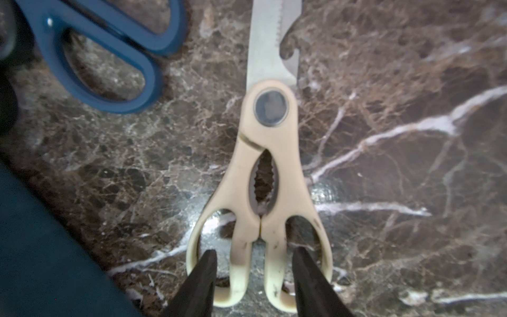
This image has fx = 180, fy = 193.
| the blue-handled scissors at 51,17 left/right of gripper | left |
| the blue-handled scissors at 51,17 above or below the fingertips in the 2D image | above |
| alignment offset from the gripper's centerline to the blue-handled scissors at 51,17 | 9 centimeters to the left; 10 centimeters up |
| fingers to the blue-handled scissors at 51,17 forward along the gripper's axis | 3 centimeters |
